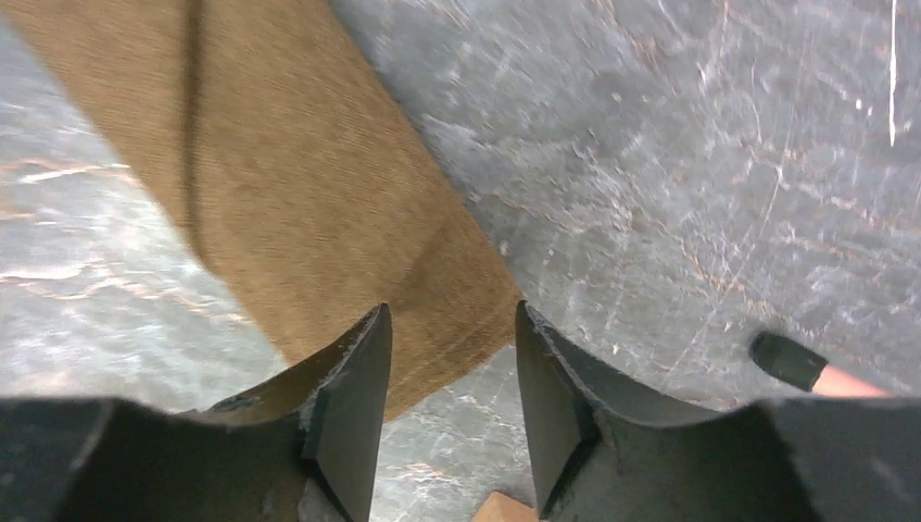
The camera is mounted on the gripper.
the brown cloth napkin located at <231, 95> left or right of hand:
Left
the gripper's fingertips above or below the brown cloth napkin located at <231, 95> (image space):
Below
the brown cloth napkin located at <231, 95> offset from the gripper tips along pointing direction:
63 mm
